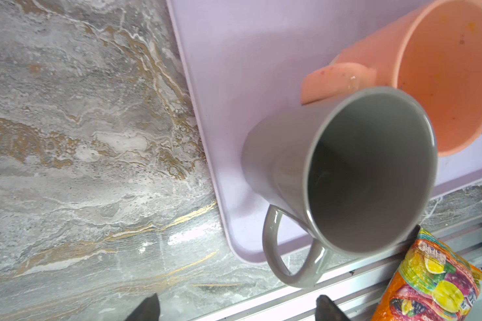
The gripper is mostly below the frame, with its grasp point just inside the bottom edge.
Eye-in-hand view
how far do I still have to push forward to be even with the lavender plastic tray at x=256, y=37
about 163 millimetres

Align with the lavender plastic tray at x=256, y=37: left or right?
right

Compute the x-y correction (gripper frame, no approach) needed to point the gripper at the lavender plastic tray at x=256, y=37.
right: 16 millimetres, up: 107 millimetres

